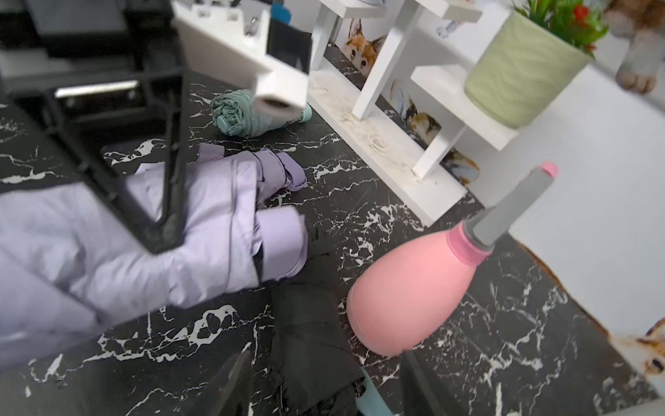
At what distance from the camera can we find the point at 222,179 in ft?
0.470

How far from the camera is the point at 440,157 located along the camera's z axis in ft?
1.551

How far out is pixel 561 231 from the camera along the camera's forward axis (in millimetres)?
500

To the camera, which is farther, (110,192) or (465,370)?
(465,370)

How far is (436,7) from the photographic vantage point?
34.6cm

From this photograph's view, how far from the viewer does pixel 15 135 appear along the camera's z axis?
27.4 cm

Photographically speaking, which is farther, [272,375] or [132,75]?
[272,375]

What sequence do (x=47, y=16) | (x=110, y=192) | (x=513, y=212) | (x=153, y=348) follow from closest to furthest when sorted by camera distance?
(x=47, y=16)
(x=110, y=192)
(x=513, y=212)
(x=153, y=348)

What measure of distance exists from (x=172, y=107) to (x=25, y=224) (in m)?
0.068

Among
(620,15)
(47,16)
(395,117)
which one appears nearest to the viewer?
(47,16)

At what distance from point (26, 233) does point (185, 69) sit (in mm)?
83

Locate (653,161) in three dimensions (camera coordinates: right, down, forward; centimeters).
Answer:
(45.1, -6.2, 40.6)

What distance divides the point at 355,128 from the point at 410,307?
0.346 metres

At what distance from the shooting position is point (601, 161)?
1.462ft

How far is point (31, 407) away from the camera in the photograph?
6.95 inches

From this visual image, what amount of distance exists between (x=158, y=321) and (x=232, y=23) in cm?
21.6

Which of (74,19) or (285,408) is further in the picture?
(285,408)

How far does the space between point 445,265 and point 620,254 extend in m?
0.431

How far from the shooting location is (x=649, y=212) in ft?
1.374

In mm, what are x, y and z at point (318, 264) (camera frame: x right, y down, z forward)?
(-14, 47, 255)

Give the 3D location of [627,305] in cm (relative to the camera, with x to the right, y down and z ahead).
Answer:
(46.4, 14.2, 45.6)

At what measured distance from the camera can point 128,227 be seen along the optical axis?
119mm

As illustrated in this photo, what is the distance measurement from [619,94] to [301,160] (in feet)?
1.547
